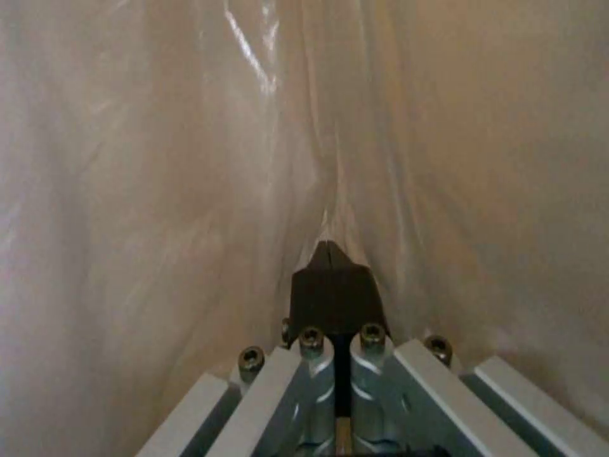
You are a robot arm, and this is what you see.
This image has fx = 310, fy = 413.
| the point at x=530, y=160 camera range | 6.9 inches |
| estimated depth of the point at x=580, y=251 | 6.2 inches |
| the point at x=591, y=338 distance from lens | 6.1 inches |
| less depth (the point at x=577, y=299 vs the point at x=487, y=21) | the point at x=577, y=299 |
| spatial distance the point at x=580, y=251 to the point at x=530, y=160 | 1.7 inches |
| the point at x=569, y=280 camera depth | 6.3 inches |
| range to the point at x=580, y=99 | 6.2 inches |
